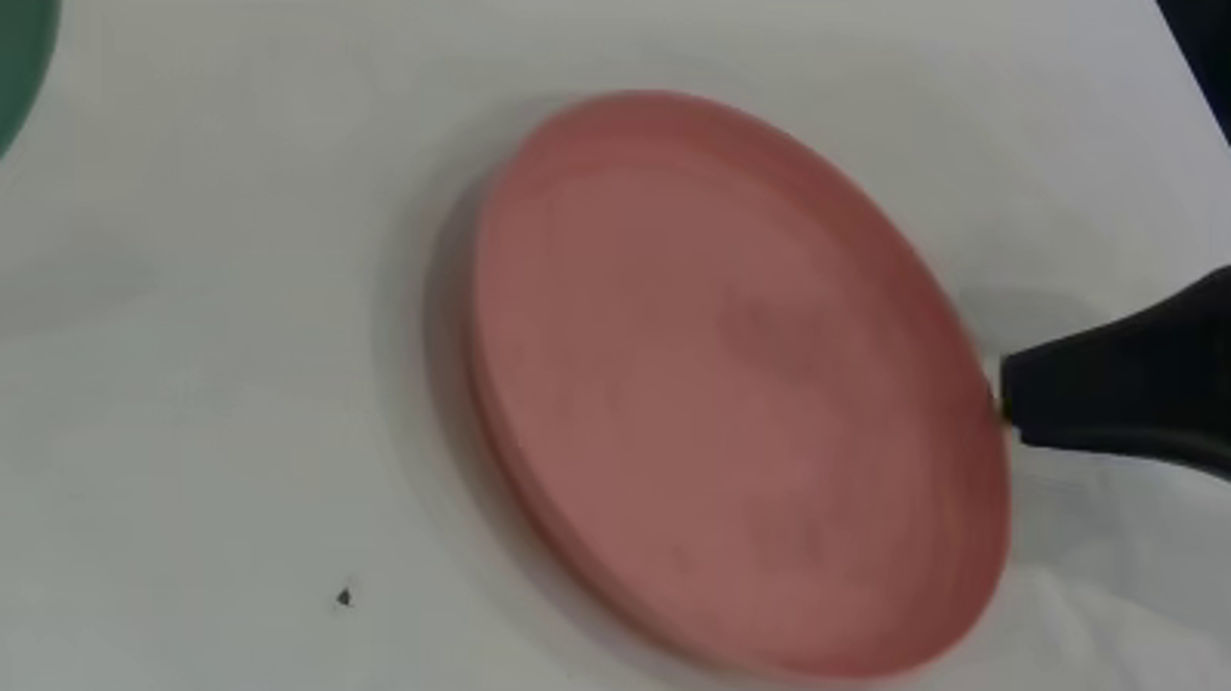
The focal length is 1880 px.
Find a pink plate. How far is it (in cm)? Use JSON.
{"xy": [735, 396], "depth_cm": 41.0}
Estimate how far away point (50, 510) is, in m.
0.322
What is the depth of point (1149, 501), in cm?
47.4
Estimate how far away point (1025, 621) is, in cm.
43.2
